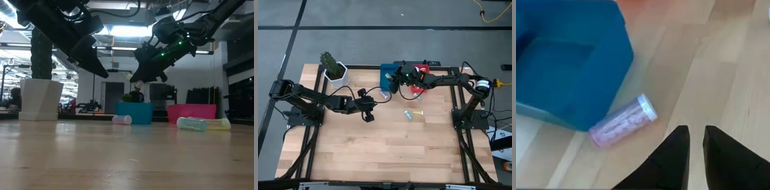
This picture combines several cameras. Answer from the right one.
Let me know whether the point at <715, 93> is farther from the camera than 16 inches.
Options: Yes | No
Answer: No
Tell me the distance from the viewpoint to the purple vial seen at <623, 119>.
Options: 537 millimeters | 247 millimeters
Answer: 247 millimeters
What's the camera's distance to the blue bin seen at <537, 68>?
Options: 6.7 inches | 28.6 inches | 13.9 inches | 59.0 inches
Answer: 13.9 inches
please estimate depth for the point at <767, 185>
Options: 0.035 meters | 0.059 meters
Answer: 0.059 meters
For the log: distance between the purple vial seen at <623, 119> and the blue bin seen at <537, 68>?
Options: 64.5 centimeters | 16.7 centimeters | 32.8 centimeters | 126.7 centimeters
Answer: 16.7 centimeters
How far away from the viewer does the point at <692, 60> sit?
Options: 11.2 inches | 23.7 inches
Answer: 11.2 inches
